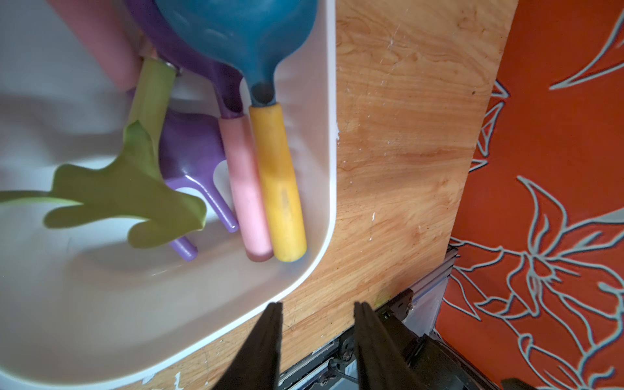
(1) How do the pronged hand fork at (188,148) and the rounded trowel at (243,36) compare, which is closer to the camera?
Solution: the rounded trowel
(2) How do point (116,282) and the shallow white plastic storage box at (101,320) compare, which is closer to the camera?
Solution: the shallow white plastic storage box at (101,320)
(3) How do the green pasta server at (127,199) and point (557,76) compare, which is closer to the camera?
Solution: the green pasta server at (127,199)
(4) How do point (504,357) and point (552,110) compare, which is closer to the camera?
Solution: point (552,110)
